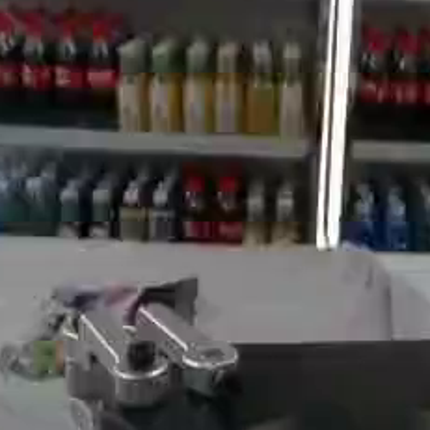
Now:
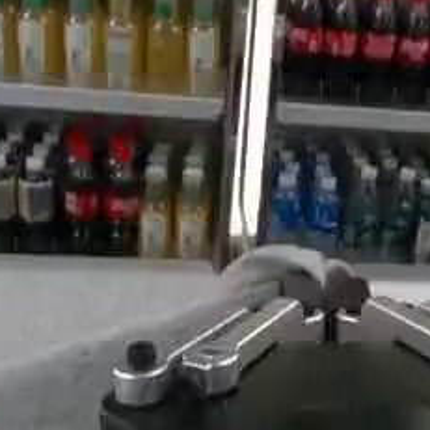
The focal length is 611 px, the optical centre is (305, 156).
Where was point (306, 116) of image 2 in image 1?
[376, 153]
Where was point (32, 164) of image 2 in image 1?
[158, 197]
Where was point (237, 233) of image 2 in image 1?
[322, 248]
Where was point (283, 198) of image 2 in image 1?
[360, 223]
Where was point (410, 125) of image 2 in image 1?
out of view
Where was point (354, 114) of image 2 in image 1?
[418, 150]
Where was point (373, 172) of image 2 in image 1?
out of view
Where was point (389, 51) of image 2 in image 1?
out of view
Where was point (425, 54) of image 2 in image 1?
out of view
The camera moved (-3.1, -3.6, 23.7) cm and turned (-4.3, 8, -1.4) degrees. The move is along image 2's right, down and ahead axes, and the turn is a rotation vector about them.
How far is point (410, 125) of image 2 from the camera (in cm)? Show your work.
In image 1: out of view, so can't triangulate
Estimated depth ≈ 117.1 cm
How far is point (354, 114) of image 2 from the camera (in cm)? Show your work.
In image 1: (418, 150)
Lens distortion: small
Without the rotation = (418, 150) rotated by (4.3, -8, 1.4) degrees = (332, 106)
Shift in x = 332 - 354 = -22 px
Pixels from centre = 332 - 305 = 27 px
Depth = (focal length × move right - pixels from centre × move ahead) / shift = (611 × (-3.1) - 27 × 23.7) / (-22) = (-1894.1 - 639.9) / (-22) = -2534 / (-22) = 115.2 cm
